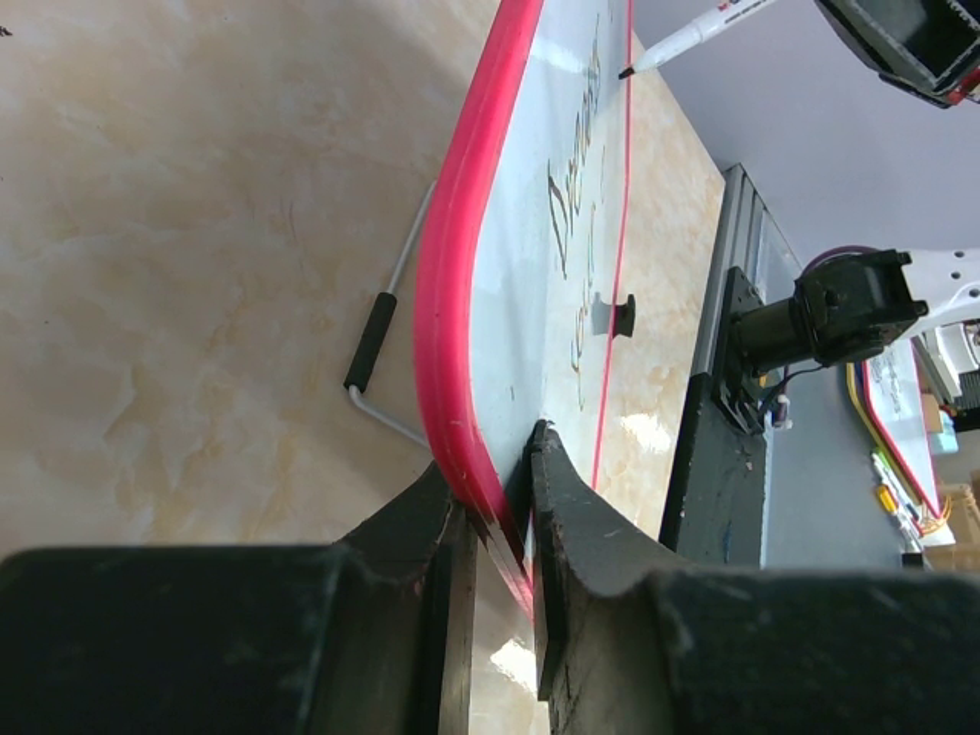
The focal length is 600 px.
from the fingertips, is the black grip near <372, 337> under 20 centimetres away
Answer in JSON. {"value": true}
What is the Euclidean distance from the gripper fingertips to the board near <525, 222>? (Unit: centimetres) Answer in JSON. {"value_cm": 6.0}
